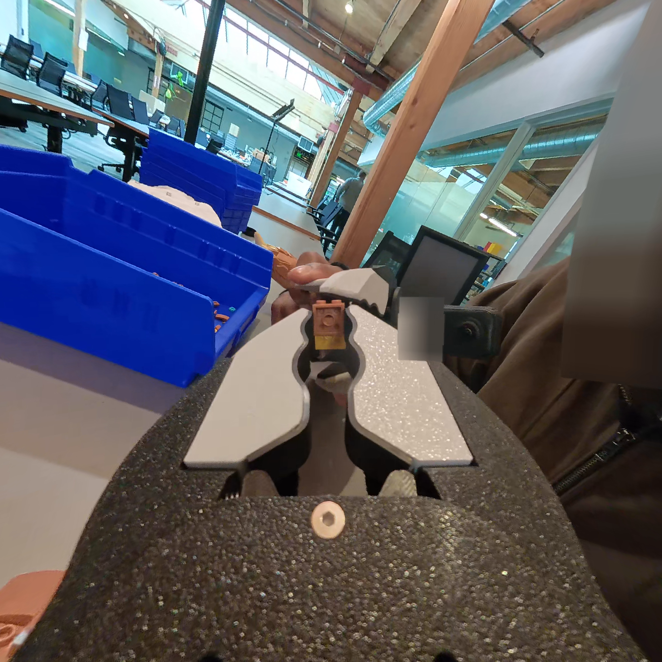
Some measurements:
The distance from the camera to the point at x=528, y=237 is 212.3 cm.
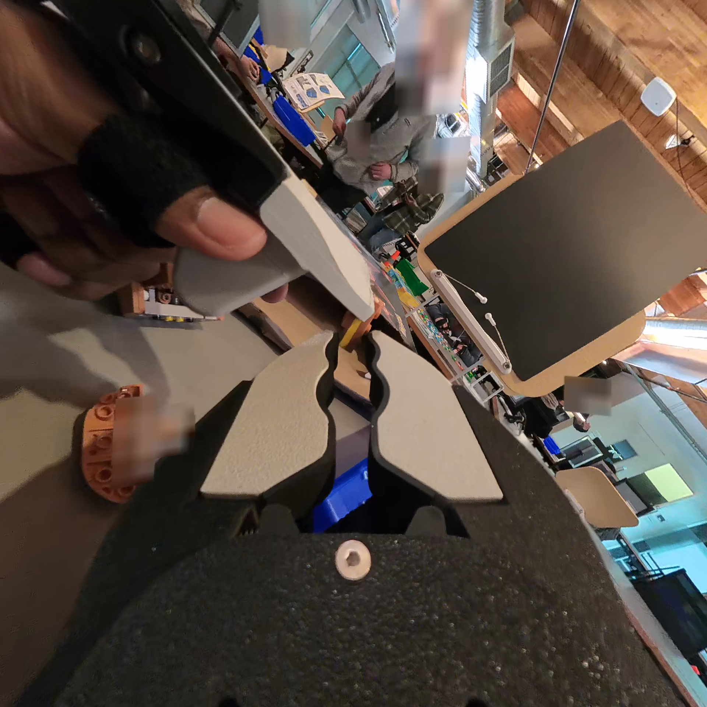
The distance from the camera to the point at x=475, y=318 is 51.1 cm.
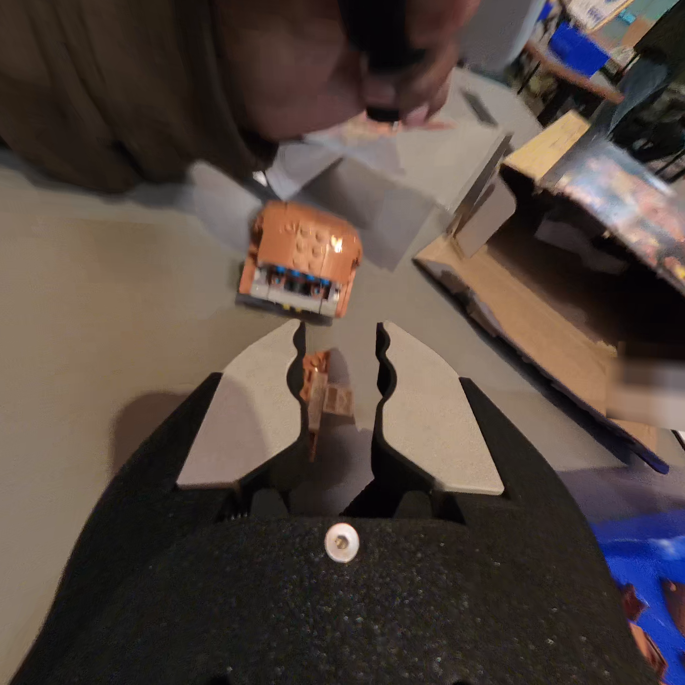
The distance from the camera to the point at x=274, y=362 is 9.8 cm.
